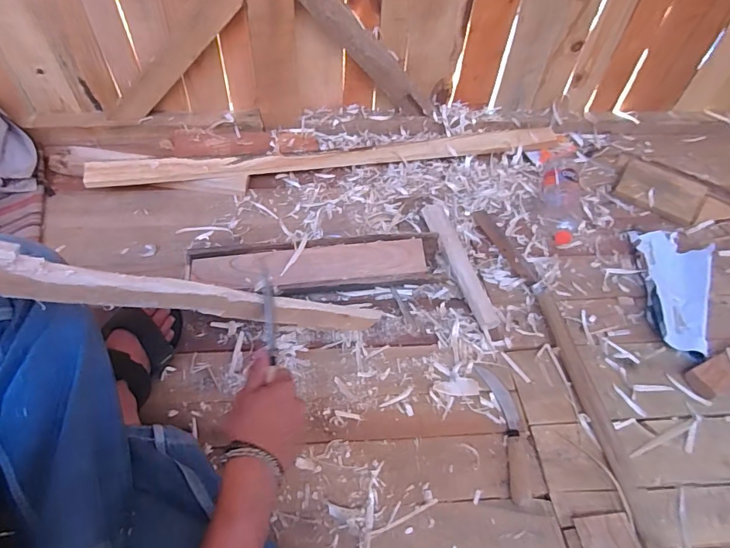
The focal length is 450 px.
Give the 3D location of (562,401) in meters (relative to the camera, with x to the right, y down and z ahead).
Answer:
(0.294, 0.193, 0.703)

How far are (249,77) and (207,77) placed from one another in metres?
0.085

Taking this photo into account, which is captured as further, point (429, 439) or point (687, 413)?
point (687, 413)

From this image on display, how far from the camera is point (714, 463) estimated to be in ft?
2.243

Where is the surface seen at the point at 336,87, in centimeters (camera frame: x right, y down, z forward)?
(-6.4, -38.8, 94.0)

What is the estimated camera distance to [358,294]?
78.1 centimetres

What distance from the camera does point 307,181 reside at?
0.910 meters

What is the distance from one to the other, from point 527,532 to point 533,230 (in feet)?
1.754

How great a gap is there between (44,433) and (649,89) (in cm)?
130.0

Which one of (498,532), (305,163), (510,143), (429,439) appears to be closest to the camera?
(498,532)

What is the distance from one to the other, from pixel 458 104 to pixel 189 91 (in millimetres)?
585

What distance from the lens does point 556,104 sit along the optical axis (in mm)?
1084

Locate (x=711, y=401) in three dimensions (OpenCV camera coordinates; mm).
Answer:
(520, 195, 728)

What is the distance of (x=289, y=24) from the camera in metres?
0.824

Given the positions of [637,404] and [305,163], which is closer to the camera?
[637,404]

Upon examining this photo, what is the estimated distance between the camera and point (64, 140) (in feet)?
2.937

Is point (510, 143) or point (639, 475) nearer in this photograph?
point (639, 475)

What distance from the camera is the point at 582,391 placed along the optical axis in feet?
2.347

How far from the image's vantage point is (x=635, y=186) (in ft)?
3.208

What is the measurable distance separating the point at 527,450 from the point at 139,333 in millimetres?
573

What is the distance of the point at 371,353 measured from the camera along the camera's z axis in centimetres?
71.2

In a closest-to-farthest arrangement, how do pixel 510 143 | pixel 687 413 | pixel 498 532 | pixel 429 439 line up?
1. pixel 498 532
2. pixel 429 439
3. pixel 687 413
4. pixel 510 143

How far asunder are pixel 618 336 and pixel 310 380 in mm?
523
